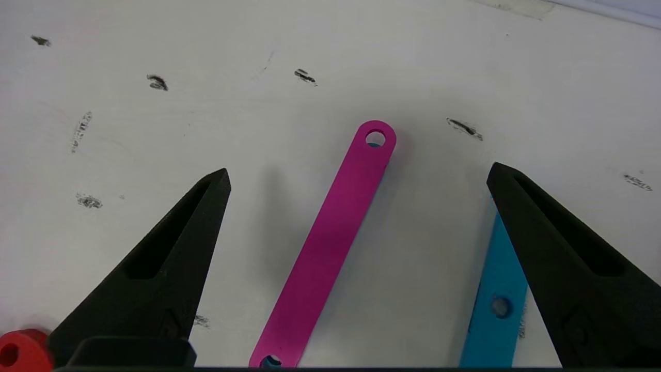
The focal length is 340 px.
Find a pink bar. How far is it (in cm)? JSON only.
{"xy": [308, 285], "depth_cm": 14.9}
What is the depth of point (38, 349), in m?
0.155
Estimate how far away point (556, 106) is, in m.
0.171
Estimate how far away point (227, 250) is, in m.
0.166
